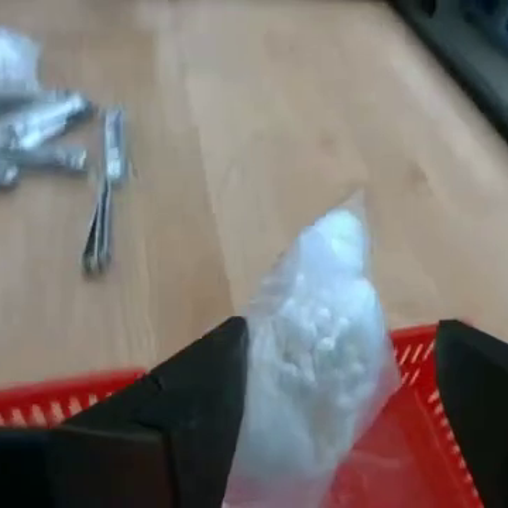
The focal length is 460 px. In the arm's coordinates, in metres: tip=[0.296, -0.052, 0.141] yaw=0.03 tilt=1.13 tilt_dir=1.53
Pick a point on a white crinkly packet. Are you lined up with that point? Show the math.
White crinkly packet: at (313, 353)
Spot straight below the gripper: (323, 374)
Gap right in the image ≈ -0.003 m
Gap up in the image ≈ 0.004 m
Image right, in the arm's axes = (cos(yaw), sin(yaw)) = (cos(0.03), sin(0.03)) = (1.000, 0.030)
Image up, in the arm's axes = (-sin(yaw), cos(yaw)) = (-0.030, 1.000)
Move = gap right · image right + gap up · image up = -0.003 · (1.000, 0.030) + 0.004 · (-0.030, 1.000) = (-0.003, 0.004) m
New position = tip + move = (0.296, -0.052) + (-0.003, 0.004) = (0.293, -0.048) m
Length of the move = √((-0.003)² + 0.004²) = 0.005 m
Lined up (within 0.02 m)? 0.005 < 0.02, so yes
